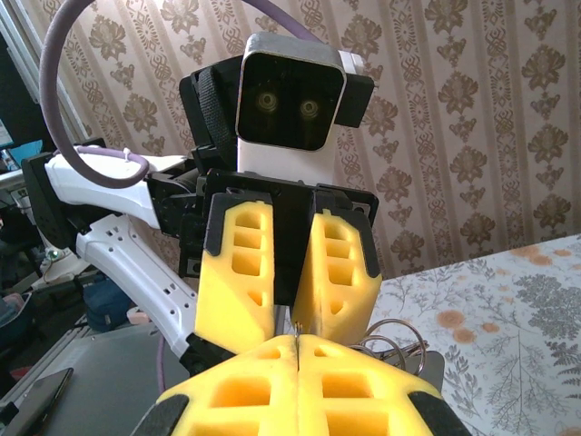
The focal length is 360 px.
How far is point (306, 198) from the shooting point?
6.78 inches

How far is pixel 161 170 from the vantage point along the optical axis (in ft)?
1.09

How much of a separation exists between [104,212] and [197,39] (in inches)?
14.18

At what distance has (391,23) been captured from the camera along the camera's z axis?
23.05 inches

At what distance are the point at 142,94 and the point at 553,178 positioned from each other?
2.576 ft

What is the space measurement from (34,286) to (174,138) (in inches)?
36.19

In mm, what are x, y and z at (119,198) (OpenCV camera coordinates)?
(-169, -19, 343)

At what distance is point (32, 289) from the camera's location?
1233 mm

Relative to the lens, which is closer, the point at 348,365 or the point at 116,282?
the point at 348,365

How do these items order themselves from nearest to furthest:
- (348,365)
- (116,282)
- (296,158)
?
(348,365)
(296,158)
(116,282)

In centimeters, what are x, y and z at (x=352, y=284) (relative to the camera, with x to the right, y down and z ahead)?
(2.2, 2.5, 13.4)

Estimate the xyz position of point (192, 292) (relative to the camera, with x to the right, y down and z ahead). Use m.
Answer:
(-0.127, 0.095, 0.448)

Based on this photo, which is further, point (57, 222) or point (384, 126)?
point (384, 126)

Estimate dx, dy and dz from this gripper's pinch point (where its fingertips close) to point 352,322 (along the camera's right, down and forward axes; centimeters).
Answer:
(1.9, 0.0, 2.7)

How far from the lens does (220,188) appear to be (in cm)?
16.6

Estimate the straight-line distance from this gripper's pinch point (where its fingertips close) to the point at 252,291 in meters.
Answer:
0.03

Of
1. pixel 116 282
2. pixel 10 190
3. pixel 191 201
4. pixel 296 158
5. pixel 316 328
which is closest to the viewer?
pixel 316 328

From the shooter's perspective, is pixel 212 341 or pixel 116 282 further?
pixel 116 282

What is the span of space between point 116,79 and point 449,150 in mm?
627

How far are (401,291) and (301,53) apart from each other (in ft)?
1.82

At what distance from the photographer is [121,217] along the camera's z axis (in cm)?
43.6

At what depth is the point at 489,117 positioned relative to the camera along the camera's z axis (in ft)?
2.07

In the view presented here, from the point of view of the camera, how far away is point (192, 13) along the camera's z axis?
0.60 metres

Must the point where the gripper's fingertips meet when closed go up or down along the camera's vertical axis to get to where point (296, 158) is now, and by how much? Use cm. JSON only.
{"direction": "up", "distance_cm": 6.5}

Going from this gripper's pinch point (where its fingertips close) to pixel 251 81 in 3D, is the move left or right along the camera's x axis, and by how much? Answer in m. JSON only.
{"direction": "left", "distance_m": 0.019}

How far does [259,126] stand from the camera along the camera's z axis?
0.17 meters

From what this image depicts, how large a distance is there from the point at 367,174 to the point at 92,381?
655 mm
